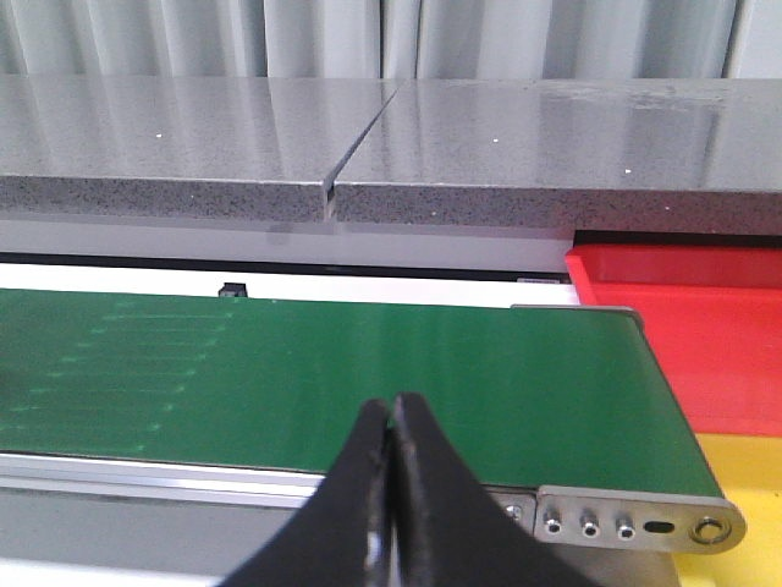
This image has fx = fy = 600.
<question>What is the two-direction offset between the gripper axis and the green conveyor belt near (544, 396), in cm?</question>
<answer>right 7.4, down 8.9</answer>
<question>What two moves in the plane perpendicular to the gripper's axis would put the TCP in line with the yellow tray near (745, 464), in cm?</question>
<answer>right 19.0, down 13.8</answer>
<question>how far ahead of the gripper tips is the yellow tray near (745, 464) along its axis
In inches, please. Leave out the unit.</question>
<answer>7.0</answer>
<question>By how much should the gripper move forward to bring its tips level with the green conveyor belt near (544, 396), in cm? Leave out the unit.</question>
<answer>16.4</answer>
